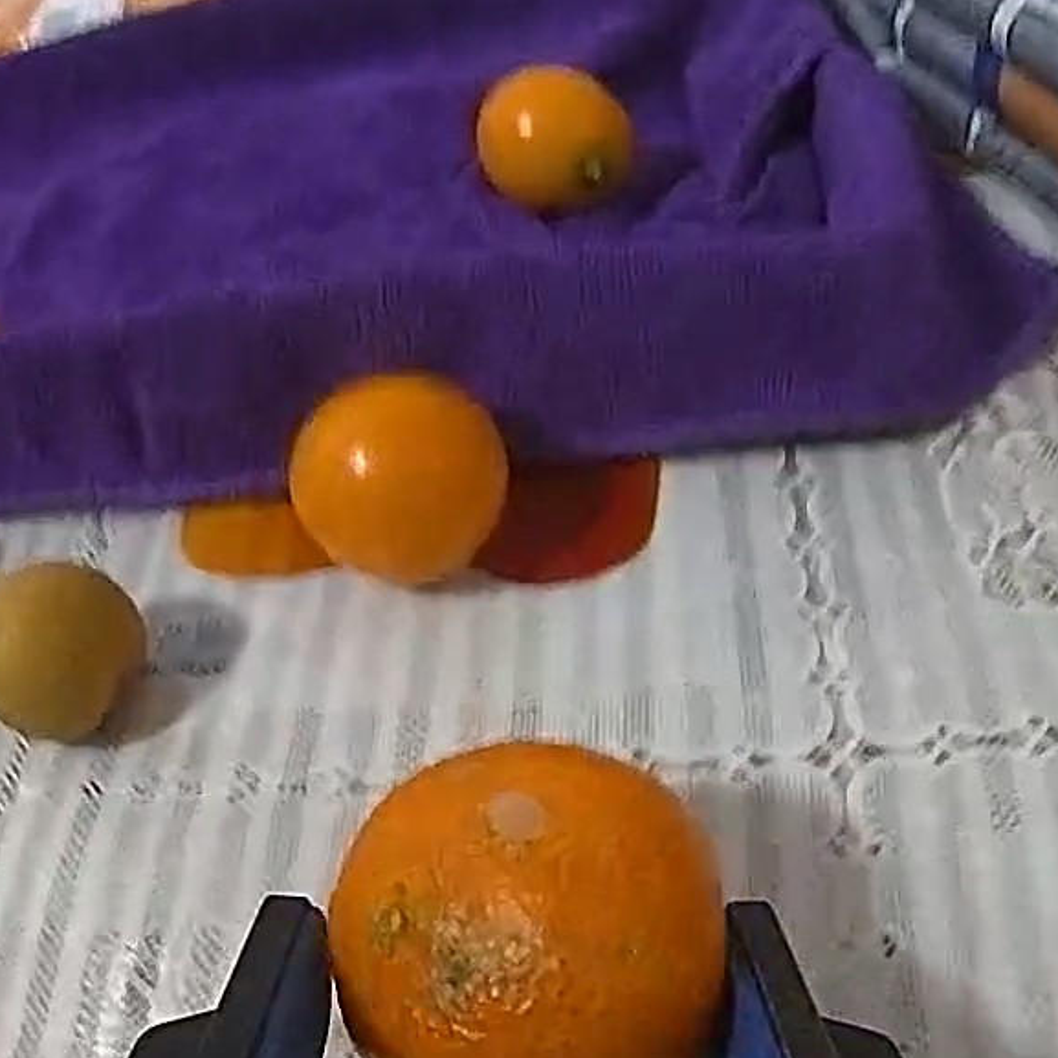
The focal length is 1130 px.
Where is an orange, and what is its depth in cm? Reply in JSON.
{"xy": [529, 937], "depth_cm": 9.6}
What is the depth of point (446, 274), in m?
0.165
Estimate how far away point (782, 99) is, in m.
0.206
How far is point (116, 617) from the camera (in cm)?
15.8
